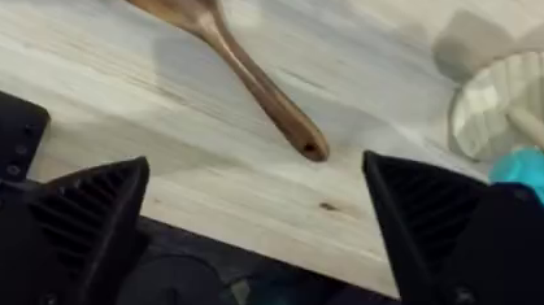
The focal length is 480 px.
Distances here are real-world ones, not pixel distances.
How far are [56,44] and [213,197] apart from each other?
17.3 cm

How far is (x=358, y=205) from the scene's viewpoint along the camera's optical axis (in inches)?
16.92

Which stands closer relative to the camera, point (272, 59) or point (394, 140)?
point (272, 59)

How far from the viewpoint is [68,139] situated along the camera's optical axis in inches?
13.95

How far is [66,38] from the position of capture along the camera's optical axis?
312 mm

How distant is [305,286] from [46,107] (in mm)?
1219

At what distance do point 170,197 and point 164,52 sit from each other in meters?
0.130

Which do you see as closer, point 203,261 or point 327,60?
point 327,60

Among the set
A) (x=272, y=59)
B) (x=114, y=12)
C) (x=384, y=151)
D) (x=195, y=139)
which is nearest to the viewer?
(x=114, y=12)

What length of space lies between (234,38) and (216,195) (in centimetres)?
14.0

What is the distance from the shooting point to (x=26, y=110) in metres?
0.326

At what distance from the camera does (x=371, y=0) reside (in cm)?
32.8

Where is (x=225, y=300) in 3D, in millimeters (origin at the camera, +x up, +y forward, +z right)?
(-511, 1656, -163)

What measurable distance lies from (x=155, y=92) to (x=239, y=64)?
0.220ft

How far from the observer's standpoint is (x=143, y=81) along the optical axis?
1.105ft

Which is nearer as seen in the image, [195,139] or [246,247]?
[195,139]

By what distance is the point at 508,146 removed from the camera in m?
0.403

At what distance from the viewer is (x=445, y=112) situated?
0.387 m

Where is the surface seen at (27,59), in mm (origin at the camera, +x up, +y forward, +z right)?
(64, 316, -167)

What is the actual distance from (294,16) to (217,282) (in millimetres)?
1444

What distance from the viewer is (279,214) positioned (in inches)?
16.69

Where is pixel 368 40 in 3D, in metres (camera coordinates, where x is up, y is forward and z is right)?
(0.081, 0.344, 0.069)

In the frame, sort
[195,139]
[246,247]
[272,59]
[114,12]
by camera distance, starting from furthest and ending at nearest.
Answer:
[246,247]
[195,139]
[272,59]
[114,12]
